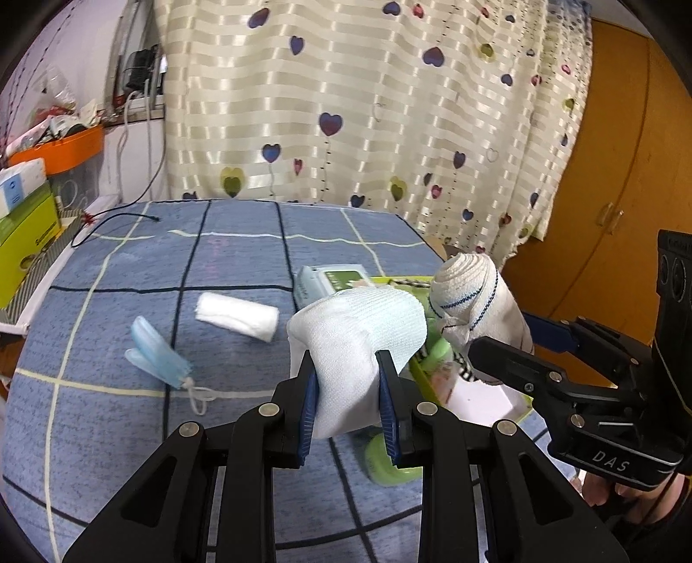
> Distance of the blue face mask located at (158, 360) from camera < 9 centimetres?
No.
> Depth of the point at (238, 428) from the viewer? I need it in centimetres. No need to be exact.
7 centimetres.
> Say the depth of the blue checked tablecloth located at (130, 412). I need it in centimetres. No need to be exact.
18 centimetres.
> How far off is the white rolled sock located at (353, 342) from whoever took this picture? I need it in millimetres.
105 millimetres.
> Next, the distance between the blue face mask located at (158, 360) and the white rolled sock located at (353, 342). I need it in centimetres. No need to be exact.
22 centimetres.
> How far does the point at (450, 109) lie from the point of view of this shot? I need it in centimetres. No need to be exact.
58 centimetres.
